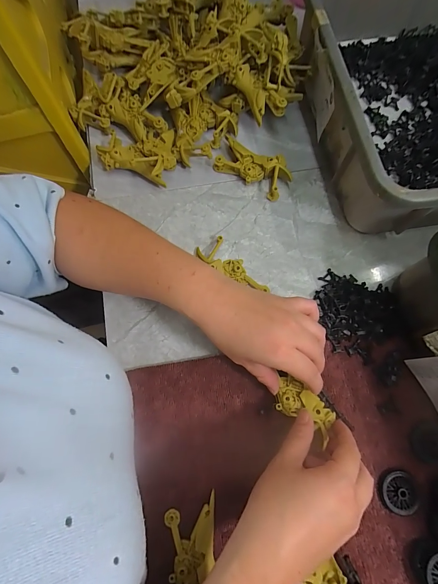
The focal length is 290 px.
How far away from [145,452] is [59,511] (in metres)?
0.115

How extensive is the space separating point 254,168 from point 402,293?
23.3 cm

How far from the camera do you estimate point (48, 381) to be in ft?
0.669

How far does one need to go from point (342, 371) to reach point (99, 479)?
9.72 inches

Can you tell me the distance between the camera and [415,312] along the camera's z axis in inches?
12.30

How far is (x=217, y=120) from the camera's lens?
39.7cm

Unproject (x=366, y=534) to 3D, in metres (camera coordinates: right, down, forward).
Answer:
(0.137, 0.225, 0.272)

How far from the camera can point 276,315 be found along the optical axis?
25.2cm

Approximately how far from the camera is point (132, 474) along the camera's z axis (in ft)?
0.772

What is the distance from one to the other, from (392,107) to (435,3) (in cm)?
16.3

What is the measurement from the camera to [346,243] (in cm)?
36.9

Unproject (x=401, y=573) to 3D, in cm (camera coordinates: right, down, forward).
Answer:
(16.6, 25.6, 26.6)

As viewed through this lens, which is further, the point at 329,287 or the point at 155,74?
the point at 155,74

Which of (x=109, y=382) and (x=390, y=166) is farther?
(x=390, y=166)

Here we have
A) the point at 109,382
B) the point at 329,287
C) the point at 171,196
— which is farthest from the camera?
the point at 171,196

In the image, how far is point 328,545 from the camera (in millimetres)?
195

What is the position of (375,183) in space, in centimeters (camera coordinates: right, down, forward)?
(15.2, -10.5, 28.3)

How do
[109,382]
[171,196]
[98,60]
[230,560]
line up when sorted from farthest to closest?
[98,60] > [171,196] > [109,382] > [230,560]

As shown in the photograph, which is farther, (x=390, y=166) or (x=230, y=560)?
(x=390, y=166)

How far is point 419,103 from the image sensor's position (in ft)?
1.416

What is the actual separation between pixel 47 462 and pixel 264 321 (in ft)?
0.583

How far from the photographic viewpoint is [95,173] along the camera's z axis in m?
0.393

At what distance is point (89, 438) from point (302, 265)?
0.925 feet
